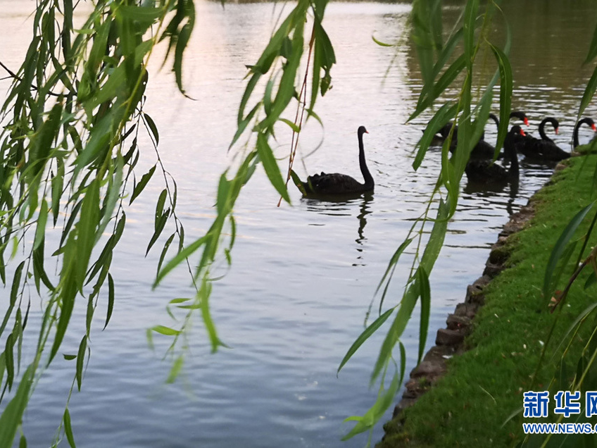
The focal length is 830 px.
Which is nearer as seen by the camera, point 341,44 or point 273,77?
point 273,77

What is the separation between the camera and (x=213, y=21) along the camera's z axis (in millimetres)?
47185

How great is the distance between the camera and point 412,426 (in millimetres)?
4271

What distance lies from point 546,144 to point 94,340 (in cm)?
880

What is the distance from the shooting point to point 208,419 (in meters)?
5.04

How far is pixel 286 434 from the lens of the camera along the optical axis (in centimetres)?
484

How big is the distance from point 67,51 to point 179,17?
1.10 m

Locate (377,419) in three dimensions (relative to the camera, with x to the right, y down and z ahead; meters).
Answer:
(0.10, 0.25, 1.08)

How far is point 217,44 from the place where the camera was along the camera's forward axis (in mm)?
31318

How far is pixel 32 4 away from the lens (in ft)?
157

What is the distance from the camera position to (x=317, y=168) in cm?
1251

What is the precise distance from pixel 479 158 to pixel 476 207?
3.68 meters

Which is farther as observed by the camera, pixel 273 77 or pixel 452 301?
pixel 452 301

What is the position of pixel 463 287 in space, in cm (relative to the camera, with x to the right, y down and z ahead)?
(144, 55, 726)

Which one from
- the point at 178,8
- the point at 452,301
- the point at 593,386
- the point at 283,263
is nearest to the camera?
the point at 178,8

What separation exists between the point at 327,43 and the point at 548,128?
48.5ft

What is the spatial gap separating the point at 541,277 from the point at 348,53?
23286mm

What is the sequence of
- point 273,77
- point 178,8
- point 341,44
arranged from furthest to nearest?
point 341,44 > point 178,8 > point 273,77

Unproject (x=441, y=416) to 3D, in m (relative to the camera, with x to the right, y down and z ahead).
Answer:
(0.74, 0.99, 4.29)

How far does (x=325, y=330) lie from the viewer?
639 centimetres

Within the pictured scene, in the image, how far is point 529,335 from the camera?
504cm

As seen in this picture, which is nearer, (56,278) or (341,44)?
(56,278)

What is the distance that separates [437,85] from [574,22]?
40702 millimetres
